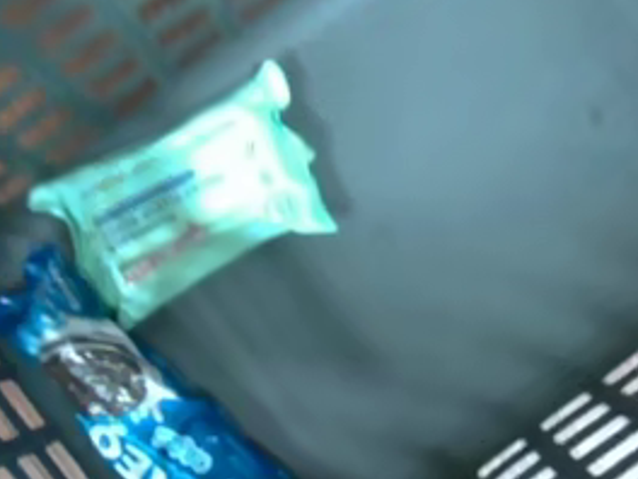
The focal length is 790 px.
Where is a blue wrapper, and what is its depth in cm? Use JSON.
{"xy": [165, 434], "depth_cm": 35.4}
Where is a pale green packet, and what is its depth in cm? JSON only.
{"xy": [175, 204], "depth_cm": 34.6}
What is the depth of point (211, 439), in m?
0.35
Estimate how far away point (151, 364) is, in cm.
35.6
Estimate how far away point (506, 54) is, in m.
0.38
